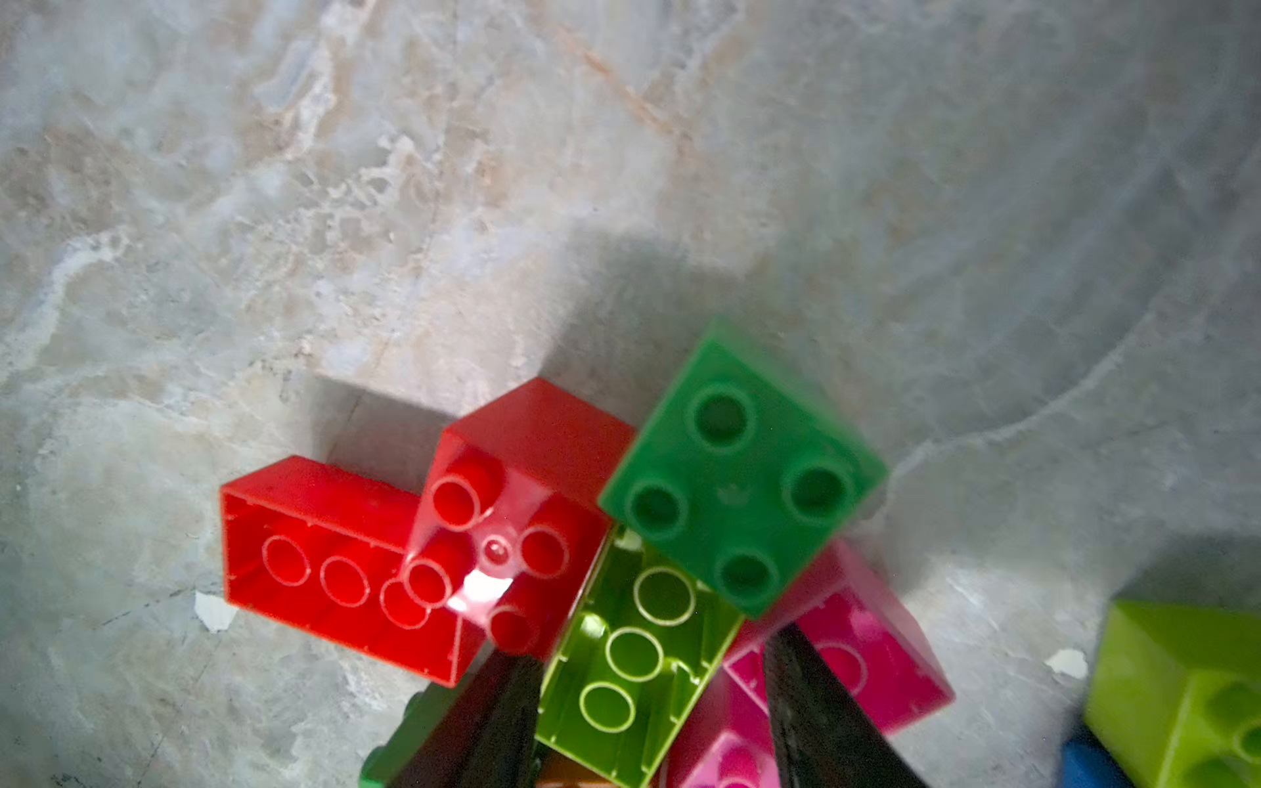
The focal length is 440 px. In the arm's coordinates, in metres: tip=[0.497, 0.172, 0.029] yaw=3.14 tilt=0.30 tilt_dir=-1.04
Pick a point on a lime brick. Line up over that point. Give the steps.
Lime brick: at (618, 697)
Spot straight below the gripper: (645, 642)
Offset right in the image ≈ -0.004 m
Offset up in the image ≈ -0.005 m
Image right, in the arm's axes = (cos(yaw), sin(yaw)) = (cos(3.14), sin(3.14)) = (-1.000, 0.002)
Image up, in the arm's axes = (-sin(yaw), cos(yaw)) = (-0.002, -1.000)
Move = offset right · image right + offset up · image up = -0.004 · (-1.000, 0.002) + (-0.005) · (-0.002, -1.000) = (0.004, 0.005) m
Goal = tip + move = (0.497, 0.172) + (0.004, 0.005) = (0.501, 0.177) m
Length of the move = √(0.004² + 0.005²) = 0.006 m
Already lined up (within 0.02 m)? 0.006 < 0.02, so yes
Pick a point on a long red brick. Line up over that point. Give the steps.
Long red brick: at (322, 545)
Spot straight below the gripper: (645, 642)
Offset right in the image ≈ -0.081 m
Offset up in the image ≈ 0.012 m
Image right, in the arm's axes = (cos(yaw), sin(yaw)) = (cos(3.14), sin(3.14)) = (-1.000, 0.002)
Image up, in the arm's axes = (-sin(yaw), cos(yaw)) = (-0.002, -1.000)
Move = offset right · image right + offset up · image up = -0.081 · (-1.000, 0.002) + 0.012 · (-0.002, -1.000) = (0.081, -0.012) m
Goal = tip + move = (0.497, 0.172) + (0.081, -0.012) = (0.578, 0.160) m
Length of the move = √(0.081² + (-0.012)²) = 0.082 m
Already lined up (within 0.02 m)? 0.082 ≥ 0.02, so no
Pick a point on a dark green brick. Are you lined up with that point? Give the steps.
Dark green brick: at (743, 470)
Spot straight below the gripper: (645, 642)
Offset right in the image ≈ 0.018 m
Offset up in the image ≈ 0.045 m
Image right, in the arm's axes = (cos(yaw), sin(yaw)) = (cos(3.14), sin(3.14)) = (-1.000, 0.002)
Image up, in the arm's axes = (-sin(yaw), cos(yaw)) = (-0.002, -1.000)
Move = offset right · image right + offset up · image up = 0.018 · (-1.000, 0.002) + 0.045 · (-0.002, -1.000) = (-0.018, -0.045) m
Goal = tip + move = (0.497, 0.172) + (-0.018, -0.045) = (0.479, 0.127) m
Length of the move = √((-0.018)² + (-0.045)²) = 0.048 m
Lined up (within 0.02 m)? 0.048 ≥ 0.02, so no
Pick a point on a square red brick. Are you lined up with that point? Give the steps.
Square red brick: at (513, 519)
Spot straight below the gripper: (645, 642)
Offset right in the image ≈ -0.023 m
Offset up in the image ≈ 0.029 m
Image right, in the arm's axes = (cos(yaw), sin(yaw)) = (cos(3.14), sin(3.14)) = (-1.000, 0.002)
Image up, in the arm's axes = (-sin(yaw), cos(yaw)) = (-0.002, -1.000)
Move = offset right · image right + offset up · image up = -0.023 · (-1.000, 0.002) + 0.029 · (-0.002, -1.000) = (0.023, -0.029) m
Goal = tip + move = (0.497, 0.172) + (0.023, -0.029) = (0.520, 0.143) m
Length of the move = √(0.023² + (-0.029)²) = 0.037 m
Lined up (within 0.02 m)? 0.037 ≥ 0.02, so no
